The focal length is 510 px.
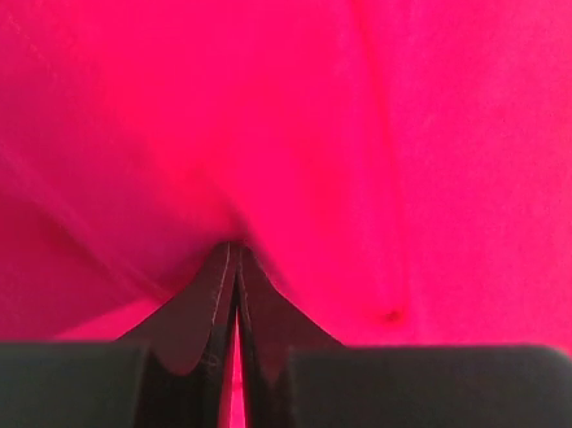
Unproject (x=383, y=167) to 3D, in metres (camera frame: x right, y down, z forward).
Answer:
(0.027, -0.013, 0.144)

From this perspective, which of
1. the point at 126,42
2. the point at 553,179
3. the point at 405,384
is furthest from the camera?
the point at 553,179

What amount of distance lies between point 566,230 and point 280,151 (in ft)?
0.333

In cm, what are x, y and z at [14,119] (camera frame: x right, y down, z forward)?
(-6.2, -2.1, 11.0)

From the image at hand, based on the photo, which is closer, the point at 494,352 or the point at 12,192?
the point at 494,352

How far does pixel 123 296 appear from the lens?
14.3 centimetres

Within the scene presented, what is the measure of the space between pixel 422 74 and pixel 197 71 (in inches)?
2.29

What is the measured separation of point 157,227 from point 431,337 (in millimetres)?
106

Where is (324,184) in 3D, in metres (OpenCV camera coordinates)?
(0.010, -0.008, 0.140)

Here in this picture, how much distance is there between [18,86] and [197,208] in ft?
0.173

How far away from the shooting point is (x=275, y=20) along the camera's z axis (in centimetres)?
11.6

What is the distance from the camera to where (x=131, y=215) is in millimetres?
131

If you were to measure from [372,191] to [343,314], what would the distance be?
0.044 metres

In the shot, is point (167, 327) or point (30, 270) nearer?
point (167, 327)

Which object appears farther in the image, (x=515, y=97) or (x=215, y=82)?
(x=515, y=97)

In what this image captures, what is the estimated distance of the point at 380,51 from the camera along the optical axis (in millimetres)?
127

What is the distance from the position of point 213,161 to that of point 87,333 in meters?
0.065

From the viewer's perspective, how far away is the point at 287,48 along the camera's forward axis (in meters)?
0.120

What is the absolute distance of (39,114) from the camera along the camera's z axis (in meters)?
0.111

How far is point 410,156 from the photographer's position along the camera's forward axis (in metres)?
0.145

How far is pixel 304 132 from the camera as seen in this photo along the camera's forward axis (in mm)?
131

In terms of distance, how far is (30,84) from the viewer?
4.21 inches

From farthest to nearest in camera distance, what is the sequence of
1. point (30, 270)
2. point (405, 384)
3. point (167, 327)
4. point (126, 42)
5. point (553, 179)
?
1. point (553, 179)
2. point (30, 270)
3. point (126, 42)
4. point (167, 327)
5. point (405, 384)
